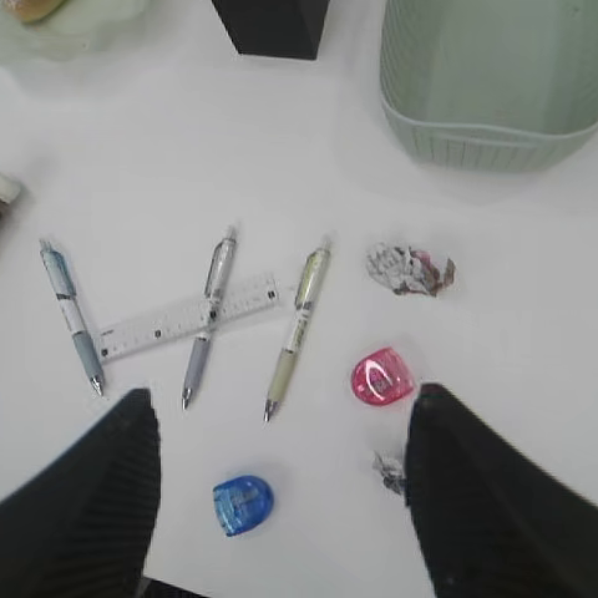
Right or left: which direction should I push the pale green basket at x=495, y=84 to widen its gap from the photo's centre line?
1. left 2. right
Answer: 2
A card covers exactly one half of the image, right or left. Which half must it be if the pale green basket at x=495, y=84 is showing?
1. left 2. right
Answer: 1
